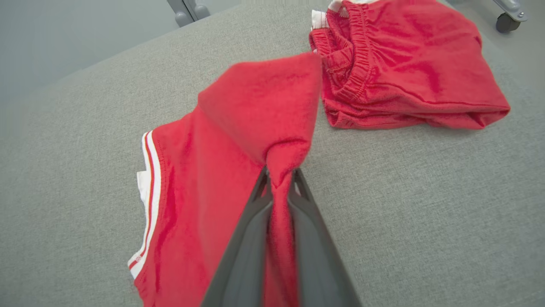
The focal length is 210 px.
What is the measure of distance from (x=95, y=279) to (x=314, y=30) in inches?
13.95

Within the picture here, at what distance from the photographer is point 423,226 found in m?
0.171

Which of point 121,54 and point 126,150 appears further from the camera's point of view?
point 121,54

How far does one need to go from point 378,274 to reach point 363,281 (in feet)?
0.044

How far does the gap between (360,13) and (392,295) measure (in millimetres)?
262

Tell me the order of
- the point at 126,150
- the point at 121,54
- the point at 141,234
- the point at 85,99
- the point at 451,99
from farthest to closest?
the point at 121,54 > the point at 85,99 > the point at 126,150 > the point at 141,234 > the point at 451,99

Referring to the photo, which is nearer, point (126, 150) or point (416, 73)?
point (416, 73)

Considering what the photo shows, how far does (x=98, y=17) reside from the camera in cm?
59.3

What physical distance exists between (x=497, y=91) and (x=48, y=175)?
0.507 metres

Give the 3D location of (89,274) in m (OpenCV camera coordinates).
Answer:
(-0.191, 0.128, 0.211)

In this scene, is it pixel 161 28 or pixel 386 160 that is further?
pixel 161 28

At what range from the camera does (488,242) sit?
159 mm

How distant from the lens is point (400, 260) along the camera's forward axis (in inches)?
6.62

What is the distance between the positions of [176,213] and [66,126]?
0.268m

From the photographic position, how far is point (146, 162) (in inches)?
8.31

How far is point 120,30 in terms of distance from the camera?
2.092ft

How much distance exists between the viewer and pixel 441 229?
16.8 cm

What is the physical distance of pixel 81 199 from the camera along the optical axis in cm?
24.4

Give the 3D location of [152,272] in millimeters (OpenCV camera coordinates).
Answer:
(-105, 105, 182)

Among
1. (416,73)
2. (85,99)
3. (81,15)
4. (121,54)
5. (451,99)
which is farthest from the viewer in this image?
(81,15)

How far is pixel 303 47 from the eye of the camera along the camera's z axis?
0.267 m

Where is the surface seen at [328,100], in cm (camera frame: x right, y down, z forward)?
(5.5, -5.1, 20.3)
